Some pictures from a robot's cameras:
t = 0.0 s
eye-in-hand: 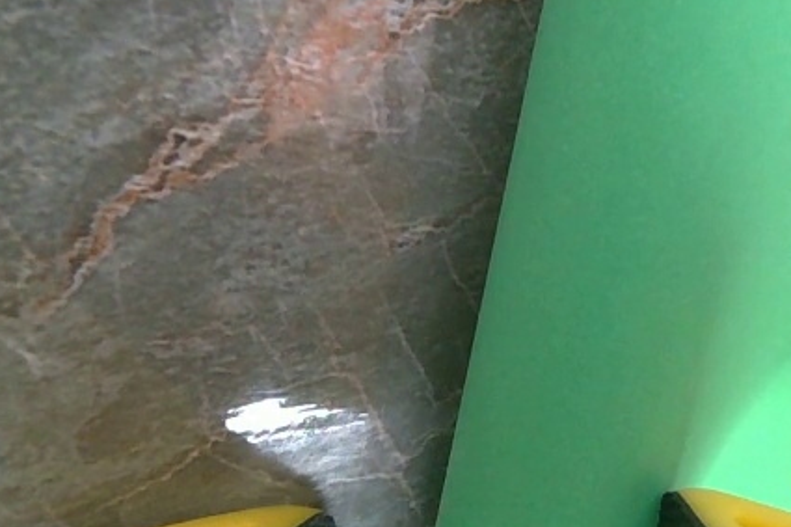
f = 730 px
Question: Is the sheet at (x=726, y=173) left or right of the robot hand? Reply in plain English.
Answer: Pretty sure it's right.

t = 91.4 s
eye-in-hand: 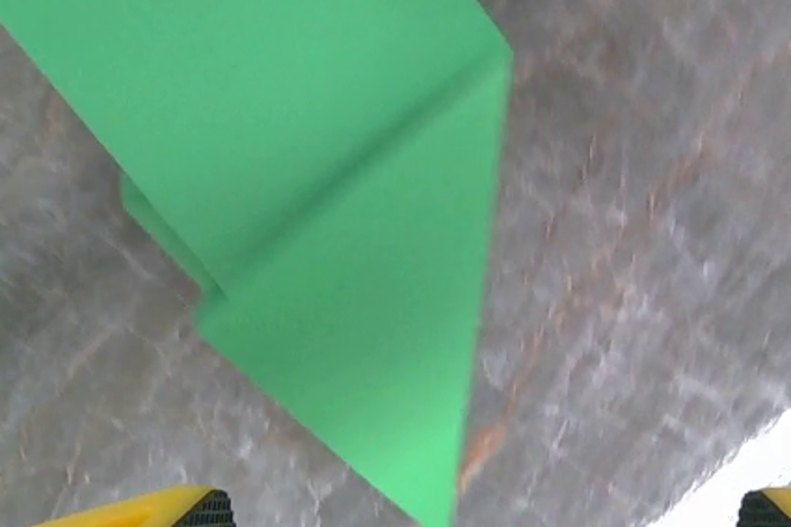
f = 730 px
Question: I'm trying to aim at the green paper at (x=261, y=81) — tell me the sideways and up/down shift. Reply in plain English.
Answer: Shift 0.050 meters left and 0.035 meters up.

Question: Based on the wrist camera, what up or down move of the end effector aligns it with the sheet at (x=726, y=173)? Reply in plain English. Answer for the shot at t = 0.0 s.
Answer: Should be 0.045 meters up.

